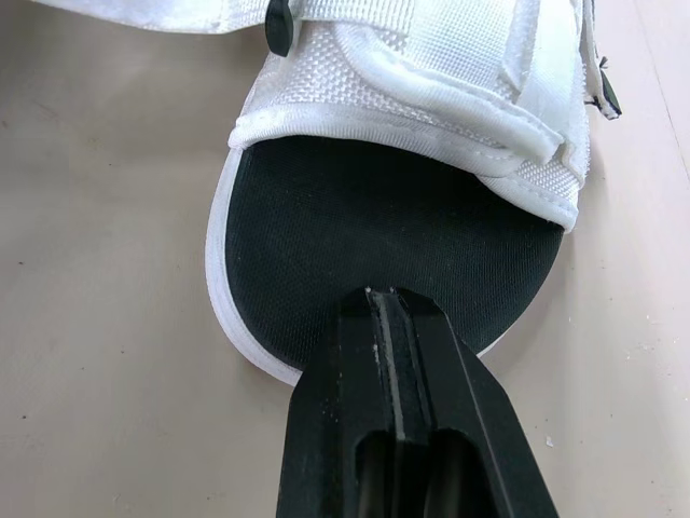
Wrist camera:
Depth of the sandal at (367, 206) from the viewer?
4 inches
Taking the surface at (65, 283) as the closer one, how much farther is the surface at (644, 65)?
4 inches
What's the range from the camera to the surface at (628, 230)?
6 inches
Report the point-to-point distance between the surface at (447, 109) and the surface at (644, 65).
7 inches
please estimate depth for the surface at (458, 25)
4 inches
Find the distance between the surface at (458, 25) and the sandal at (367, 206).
2 inches
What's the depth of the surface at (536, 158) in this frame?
4 inches
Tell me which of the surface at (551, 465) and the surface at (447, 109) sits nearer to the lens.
the surface at (447, 109)
